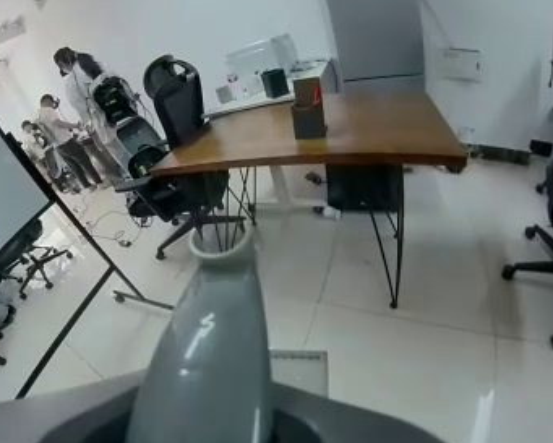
closer: the spot at pixel (224, 111) or the spot at pixel (305, 198) = spot at pixel (224, 111)
the spot at pixel (171, 172) depth (m) = 0.9
viewer distance to the spot at pixel (402, 343) (m) = 1.0
farther from camera (the spot at pixel (15, 106) vs the spot at pixel (401, 197)) = spot at pixel (15, 106)
straight-line distance the spot at pixel (305, 198) to the spot at pixel (414, 215) (m) = 0.7
